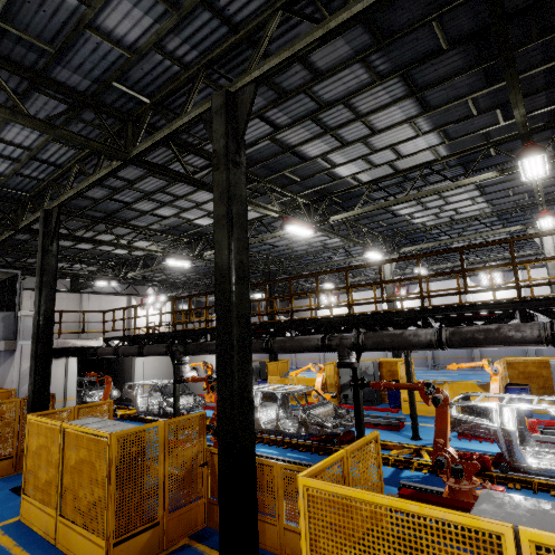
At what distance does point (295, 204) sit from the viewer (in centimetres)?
1504

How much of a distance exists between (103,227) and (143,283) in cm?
1615

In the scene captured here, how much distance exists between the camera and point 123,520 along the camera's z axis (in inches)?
247

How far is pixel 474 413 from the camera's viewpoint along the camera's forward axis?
392 inches

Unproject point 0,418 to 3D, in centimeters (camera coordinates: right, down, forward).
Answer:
(-856, 437, 1170)

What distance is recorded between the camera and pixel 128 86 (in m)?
7.84

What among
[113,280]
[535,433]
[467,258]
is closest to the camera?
[535,433]

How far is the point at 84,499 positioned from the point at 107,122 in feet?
27.0

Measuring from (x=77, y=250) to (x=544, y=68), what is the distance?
868 inches

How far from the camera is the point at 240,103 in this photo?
20.5 ft

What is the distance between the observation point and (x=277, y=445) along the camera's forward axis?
41.3ft

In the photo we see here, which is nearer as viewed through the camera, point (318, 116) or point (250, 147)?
point (318, 116)

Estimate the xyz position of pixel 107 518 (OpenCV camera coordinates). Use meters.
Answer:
(-2.78, 3.98, 6.12)

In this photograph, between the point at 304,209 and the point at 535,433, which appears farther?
the point at 304,209

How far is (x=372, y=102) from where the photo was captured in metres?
8.49

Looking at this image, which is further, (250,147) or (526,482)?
(250,147)

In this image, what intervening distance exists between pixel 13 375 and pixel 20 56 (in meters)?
13.5

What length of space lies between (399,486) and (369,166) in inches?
365

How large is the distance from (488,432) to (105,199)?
1421cm

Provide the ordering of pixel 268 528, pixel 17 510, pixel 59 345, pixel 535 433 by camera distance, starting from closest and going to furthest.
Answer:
pixel 268 528
pixel 17 510
pixel 535 433
pixel 59 345

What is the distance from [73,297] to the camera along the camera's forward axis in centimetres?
2896

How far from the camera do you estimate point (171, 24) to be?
245 inches

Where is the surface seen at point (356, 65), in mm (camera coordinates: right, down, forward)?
(1670, -4413, 7306)
